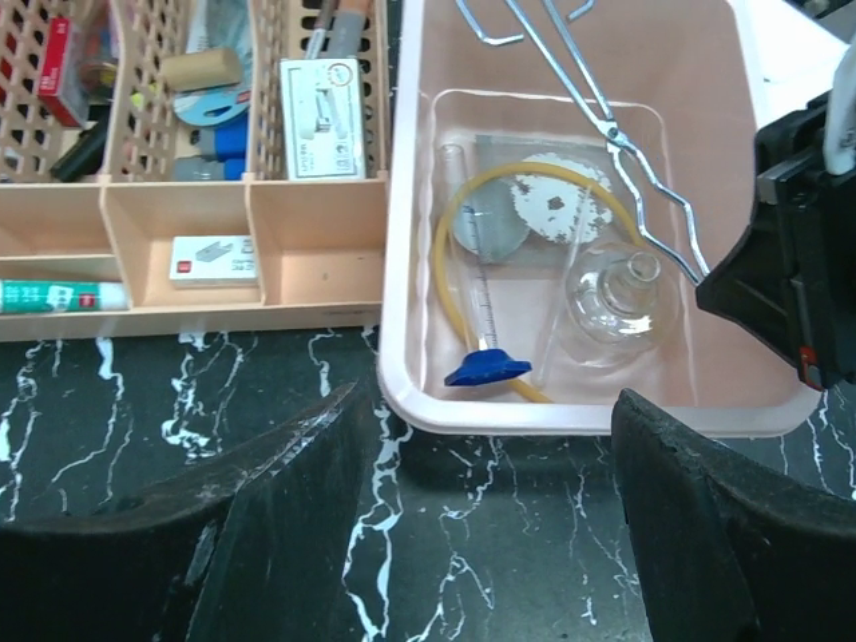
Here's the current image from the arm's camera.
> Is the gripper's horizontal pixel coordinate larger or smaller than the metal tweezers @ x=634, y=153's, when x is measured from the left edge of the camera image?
Smaller.
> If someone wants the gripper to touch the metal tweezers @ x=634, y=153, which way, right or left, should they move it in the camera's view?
Right.
